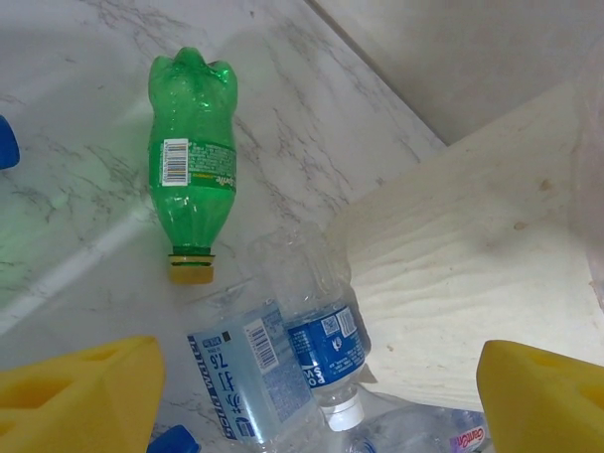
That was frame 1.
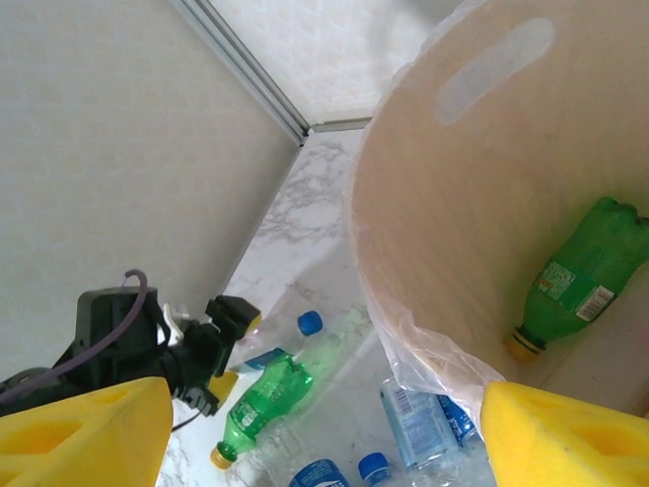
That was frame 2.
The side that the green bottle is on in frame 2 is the right.
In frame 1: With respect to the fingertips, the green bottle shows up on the left side of the frame.
